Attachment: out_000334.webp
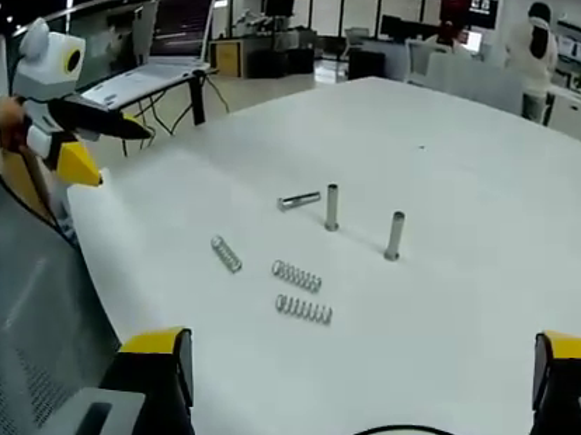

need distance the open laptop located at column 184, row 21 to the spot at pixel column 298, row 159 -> 18.4 in
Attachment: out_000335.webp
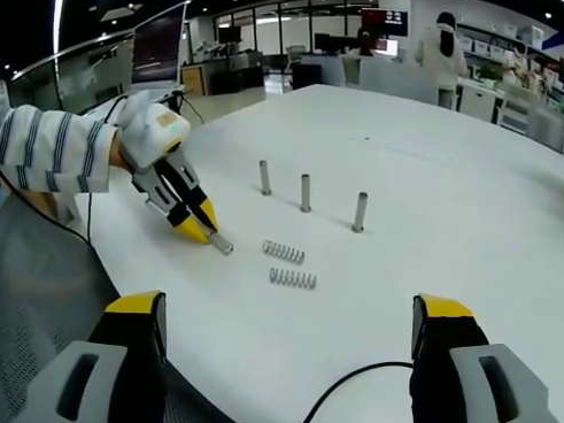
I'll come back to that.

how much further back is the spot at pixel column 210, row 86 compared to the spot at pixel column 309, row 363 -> 160.0 in
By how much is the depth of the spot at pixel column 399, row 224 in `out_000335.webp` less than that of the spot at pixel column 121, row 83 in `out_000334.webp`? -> 10.8 in
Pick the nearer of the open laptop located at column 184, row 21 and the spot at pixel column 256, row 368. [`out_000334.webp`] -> the spot at pixel column 256, row 368
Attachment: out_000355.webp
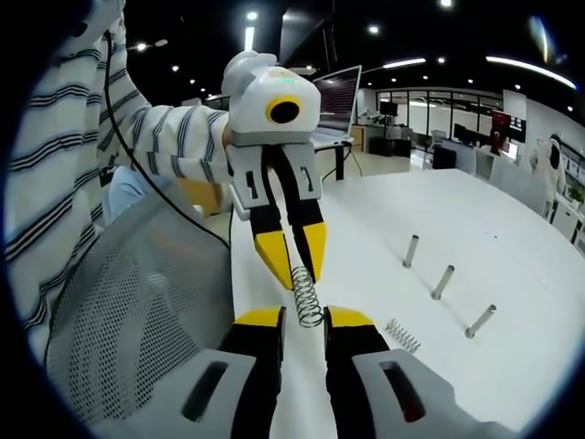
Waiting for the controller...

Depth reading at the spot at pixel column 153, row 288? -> 6.5 in
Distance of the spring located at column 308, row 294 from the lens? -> 5.2 in
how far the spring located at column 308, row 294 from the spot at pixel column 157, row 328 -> 6.5 in
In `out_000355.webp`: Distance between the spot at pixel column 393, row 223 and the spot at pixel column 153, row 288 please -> 17.6 in
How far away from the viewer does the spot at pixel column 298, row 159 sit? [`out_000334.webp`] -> 20.3 in
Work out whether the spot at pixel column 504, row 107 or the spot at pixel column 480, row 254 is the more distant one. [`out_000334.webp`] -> the spot at pixel column 504, row 107
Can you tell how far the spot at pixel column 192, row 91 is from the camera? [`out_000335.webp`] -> 171.3 in
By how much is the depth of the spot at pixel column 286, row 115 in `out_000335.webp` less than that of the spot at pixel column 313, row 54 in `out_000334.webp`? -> 154.3 in
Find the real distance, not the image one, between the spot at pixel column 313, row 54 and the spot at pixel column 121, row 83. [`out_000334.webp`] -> 190.7 in
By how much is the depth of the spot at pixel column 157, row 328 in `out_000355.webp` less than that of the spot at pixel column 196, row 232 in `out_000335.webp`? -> 6.4 in
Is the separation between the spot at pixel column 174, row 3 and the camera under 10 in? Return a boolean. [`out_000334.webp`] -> false
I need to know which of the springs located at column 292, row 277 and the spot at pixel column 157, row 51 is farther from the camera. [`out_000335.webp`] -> the spot at pixel column 157, row 51
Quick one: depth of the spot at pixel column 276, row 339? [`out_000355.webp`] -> 2.8 in
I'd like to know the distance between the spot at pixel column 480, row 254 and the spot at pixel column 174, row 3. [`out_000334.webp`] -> 34.3 in
